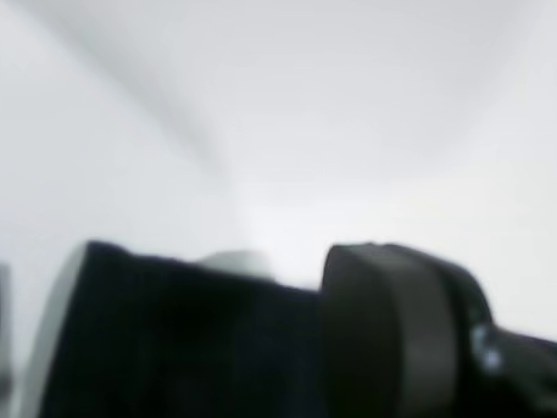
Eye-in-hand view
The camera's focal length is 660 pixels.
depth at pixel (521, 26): 5.9 inches
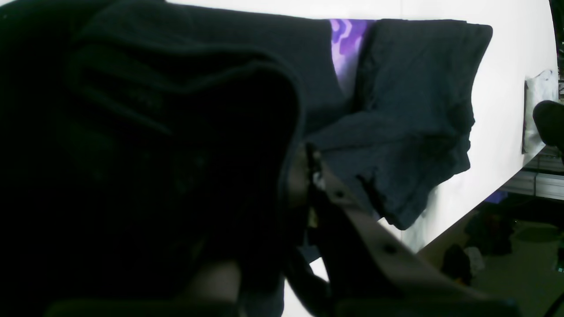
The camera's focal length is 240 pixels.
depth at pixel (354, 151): 7.6 inches
